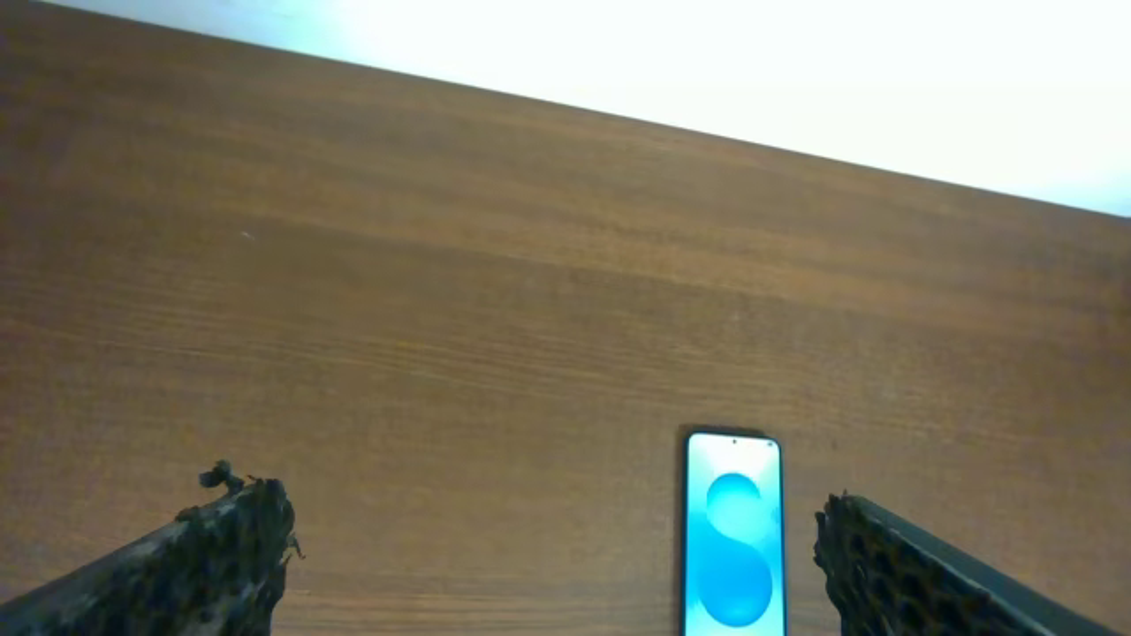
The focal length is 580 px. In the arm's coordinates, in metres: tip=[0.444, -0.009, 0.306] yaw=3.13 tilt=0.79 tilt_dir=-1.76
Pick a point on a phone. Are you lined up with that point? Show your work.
Phone: at (732, 567)
Going straight down, the gripper lands at: (482, 511)
Offset right in the image ≈ 0.179 m
Offset up in the image ≈ -0.037 m
Image right, in the arm's axes = (cos(yaw), sin(yaw)) = (cos(3.13), sin(3.13)) = (-1.000, 0.012)
Image up, in the arm's axes = (-sin(yaw), cos(yaw)) = (-0.012, -1.000)
Move = offset right × image right + offset up × image up = 0.179 × (-1.000, 0.012) + (-0.037) × (-0.012, -1.000) = (-0.179, 0.039) m
Goal = tip + move = (0.444, -0.009) + (-0.179, 0.039) = (0.265, 0.030) m
Distance to move = √((-0.179)² + 0.039²) = 0.183 m
Lined up (within 0.02 m)? 0.183 ≥ 0.02, so no
